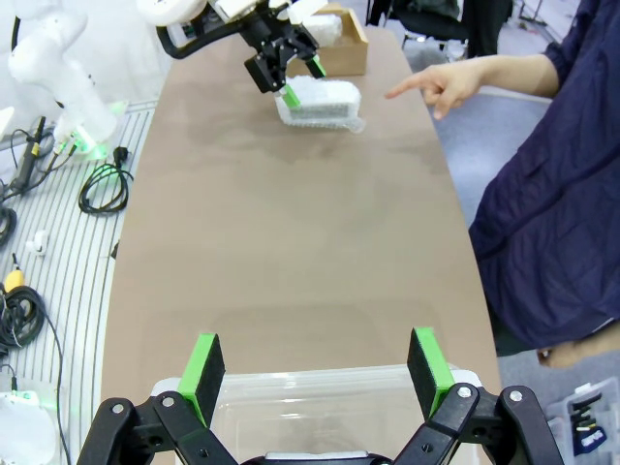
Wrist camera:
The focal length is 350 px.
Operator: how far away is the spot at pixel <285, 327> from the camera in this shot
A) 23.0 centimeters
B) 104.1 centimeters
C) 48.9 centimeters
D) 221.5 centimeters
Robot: C) 48.9 centimeters
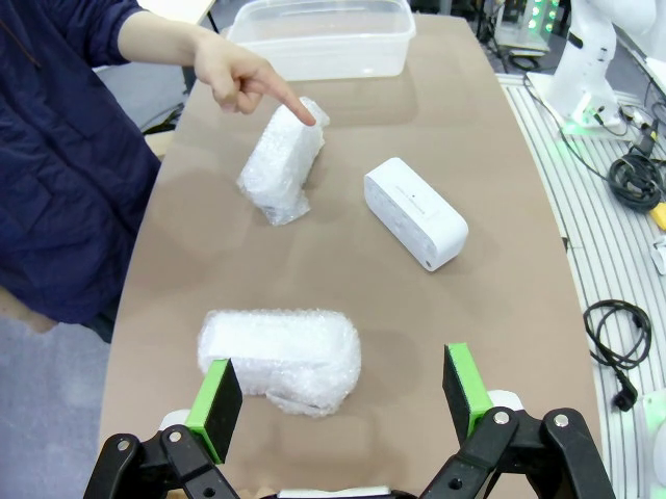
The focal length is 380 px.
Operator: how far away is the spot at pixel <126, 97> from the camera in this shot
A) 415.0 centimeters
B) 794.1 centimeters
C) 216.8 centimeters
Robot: C) 216.8 centimeters
